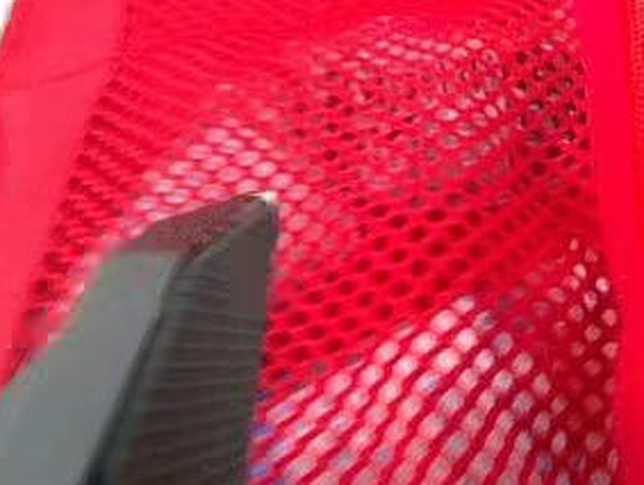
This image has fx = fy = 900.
The spot at pixel (10, 3) lies at roughly 22.0cm from the camera.
Of the spot at pixel (262, 317) and the spot at pixel (526, 128), the shallower in depth is the spot at pixel (262, 317).
The nearer to the camera, of the spot at pixel (276, 128) and the spot at pixel (626, 456), is the spot at pixel (626, 456).
Of the spot at pixel (130, 274) and the spot at pixel (299, 26), the one nearer the lens is the spot at pixel (130, 274).
